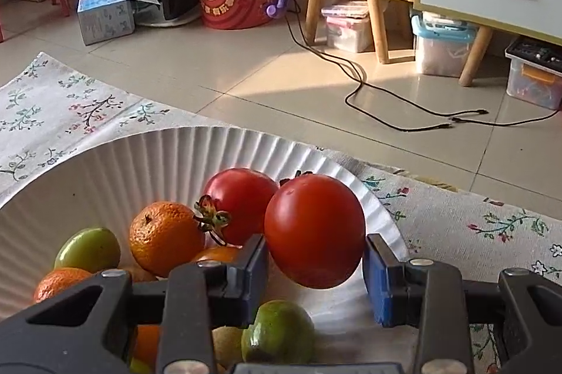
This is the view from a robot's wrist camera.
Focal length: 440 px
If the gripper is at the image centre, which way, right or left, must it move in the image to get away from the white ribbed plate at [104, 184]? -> right
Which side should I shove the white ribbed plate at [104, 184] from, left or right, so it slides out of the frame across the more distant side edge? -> left
